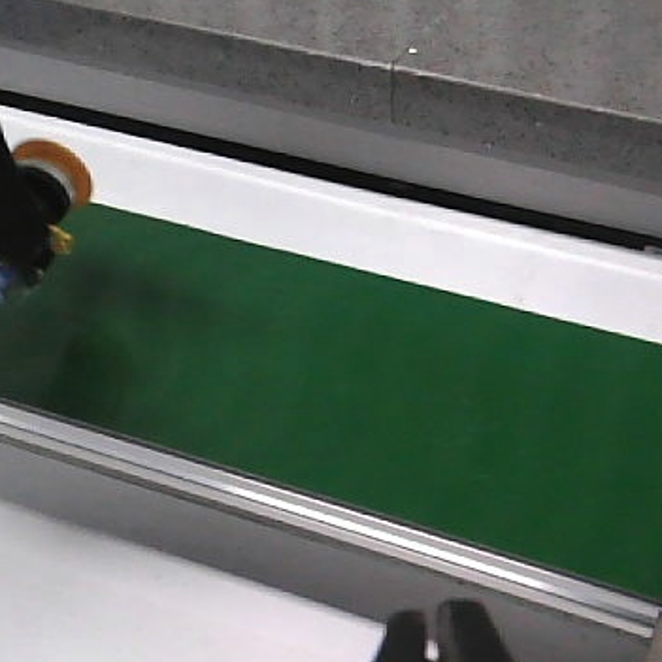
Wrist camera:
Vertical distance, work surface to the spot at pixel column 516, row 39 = 9.4cm
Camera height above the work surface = 34.8cm
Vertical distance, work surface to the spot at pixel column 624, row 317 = 0.0cm
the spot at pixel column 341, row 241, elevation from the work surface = 0.0cm
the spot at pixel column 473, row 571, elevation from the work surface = 5.8cm
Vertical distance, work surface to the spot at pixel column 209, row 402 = 7.0cm
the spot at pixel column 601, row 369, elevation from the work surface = 7.0cm
